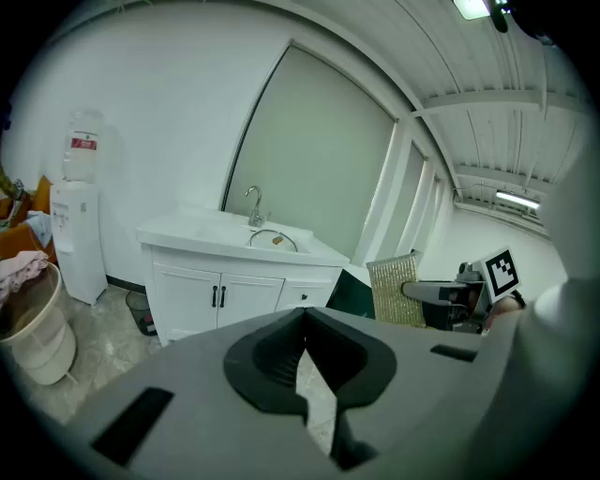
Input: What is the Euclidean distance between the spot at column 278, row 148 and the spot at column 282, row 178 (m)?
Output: ~0.255 meters.
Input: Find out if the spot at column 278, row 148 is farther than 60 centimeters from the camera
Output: Yes.
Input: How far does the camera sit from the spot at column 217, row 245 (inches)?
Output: ~19.2 inches.
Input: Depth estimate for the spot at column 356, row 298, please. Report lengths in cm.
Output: ~107.0 centimeters.
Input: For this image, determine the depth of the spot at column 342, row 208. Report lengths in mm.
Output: ~1514 millimeters.
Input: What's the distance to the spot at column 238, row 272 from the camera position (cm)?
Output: ~57.5 centimeters.
